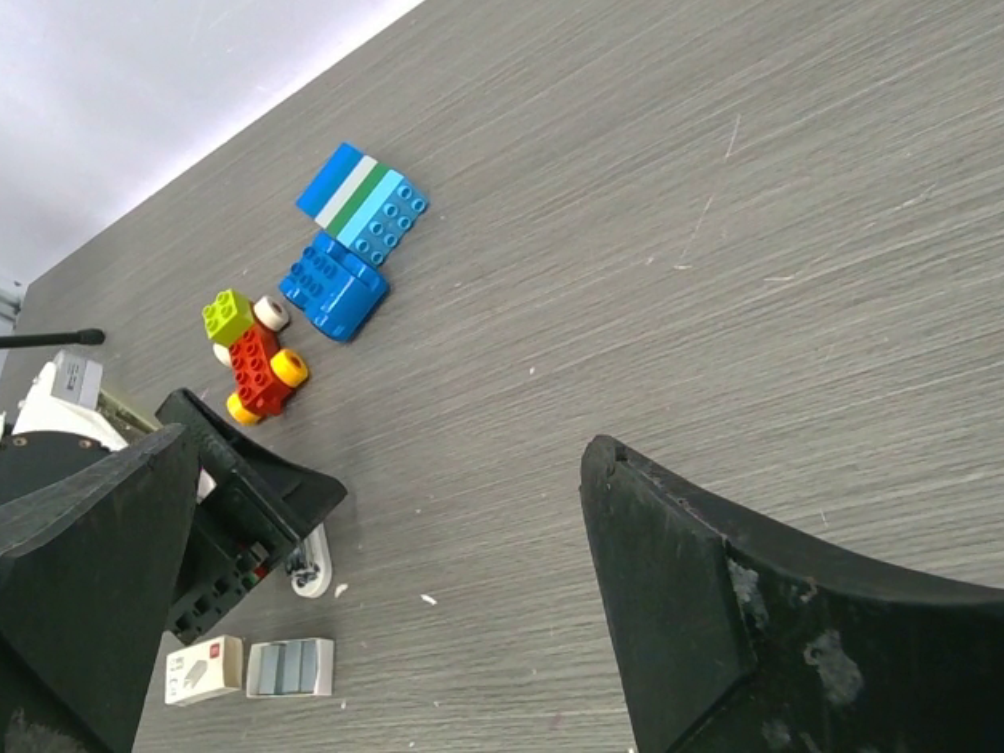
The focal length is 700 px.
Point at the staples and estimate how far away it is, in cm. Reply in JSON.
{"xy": [290, 668], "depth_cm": 39.4}
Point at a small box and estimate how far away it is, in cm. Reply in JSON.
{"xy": [204, 672], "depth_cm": 42.9}
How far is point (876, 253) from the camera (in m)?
0.305
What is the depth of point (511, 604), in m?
0.343
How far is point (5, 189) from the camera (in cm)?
83.5
